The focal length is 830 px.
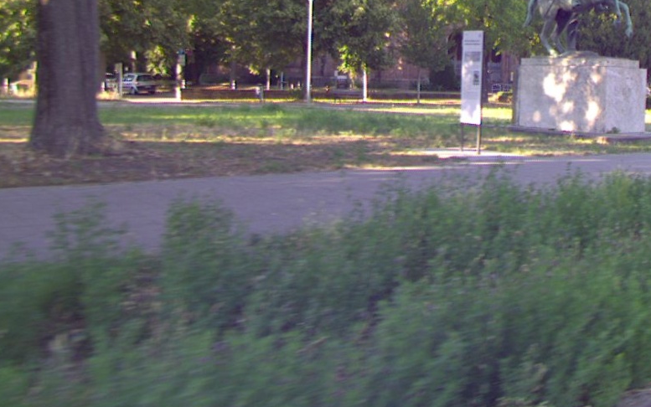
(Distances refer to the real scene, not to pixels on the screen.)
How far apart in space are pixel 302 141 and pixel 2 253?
345 inches

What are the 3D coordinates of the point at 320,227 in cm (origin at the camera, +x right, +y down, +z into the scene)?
(-2, 18, 672)

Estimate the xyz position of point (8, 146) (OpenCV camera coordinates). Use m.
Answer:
(-4.43, -0.84, 12.89)

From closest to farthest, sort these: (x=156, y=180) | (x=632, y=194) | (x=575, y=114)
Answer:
(x=632, y=194) → (x=156, y=180) → (x=575, y=114)

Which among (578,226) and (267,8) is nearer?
(578,226)

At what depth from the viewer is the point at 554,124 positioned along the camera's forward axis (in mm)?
19507

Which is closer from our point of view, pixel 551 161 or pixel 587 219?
pixel 587 219

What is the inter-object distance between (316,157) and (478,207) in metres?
6.63

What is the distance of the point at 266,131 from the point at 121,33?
22.9m

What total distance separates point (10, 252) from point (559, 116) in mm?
15371

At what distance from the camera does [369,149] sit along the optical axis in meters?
13.5

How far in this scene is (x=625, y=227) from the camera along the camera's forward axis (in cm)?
722

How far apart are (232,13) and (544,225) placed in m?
37.7

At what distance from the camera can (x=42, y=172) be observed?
9.93 metres

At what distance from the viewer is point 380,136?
15972 mm

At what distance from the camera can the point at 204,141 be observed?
14187 mm

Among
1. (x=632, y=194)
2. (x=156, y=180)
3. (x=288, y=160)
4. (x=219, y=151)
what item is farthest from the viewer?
(x=219, y=151)

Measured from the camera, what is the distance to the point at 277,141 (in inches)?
578

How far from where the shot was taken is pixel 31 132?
36.1ft

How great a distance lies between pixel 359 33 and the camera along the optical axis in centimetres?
4290

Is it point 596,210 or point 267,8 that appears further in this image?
point 267,8

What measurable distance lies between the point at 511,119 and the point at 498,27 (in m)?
33.1

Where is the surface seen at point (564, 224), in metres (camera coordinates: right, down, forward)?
(1.96, 0.18, 6.67)
